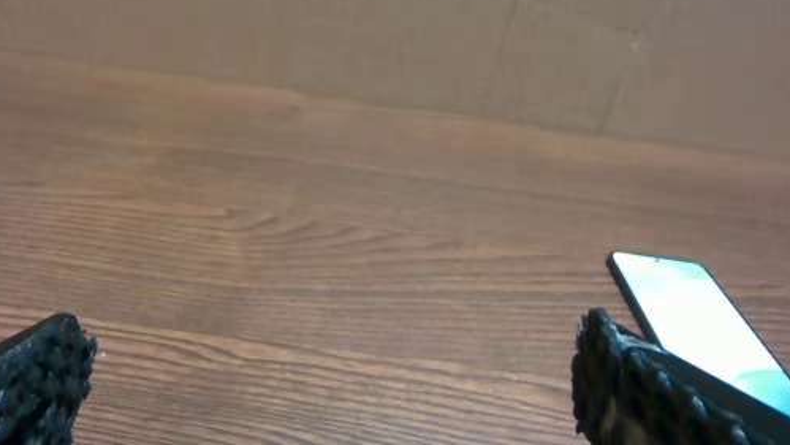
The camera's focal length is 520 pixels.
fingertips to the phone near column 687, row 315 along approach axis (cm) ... 19.3
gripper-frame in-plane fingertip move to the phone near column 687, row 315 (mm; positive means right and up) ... 236, -173
